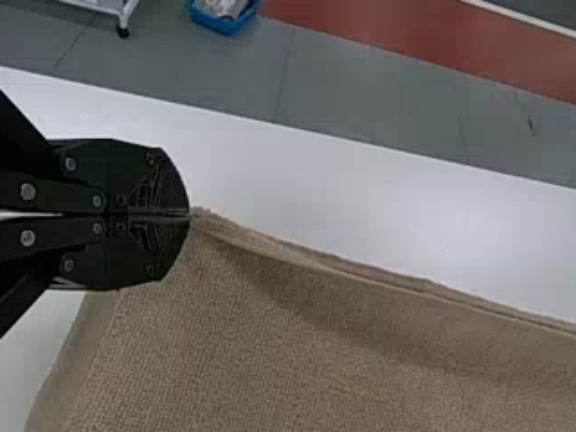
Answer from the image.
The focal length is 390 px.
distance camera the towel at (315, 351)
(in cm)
Approximately 25.9 cm.
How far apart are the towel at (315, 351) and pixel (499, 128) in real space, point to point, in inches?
Approximately 73.3 in.
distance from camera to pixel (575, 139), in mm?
About 1843 mm.
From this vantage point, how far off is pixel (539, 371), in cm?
Pixel (539, 371) sits about 27.6 cm away.
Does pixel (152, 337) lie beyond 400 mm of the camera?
No.
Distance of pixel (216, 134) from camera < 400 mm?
Yes.
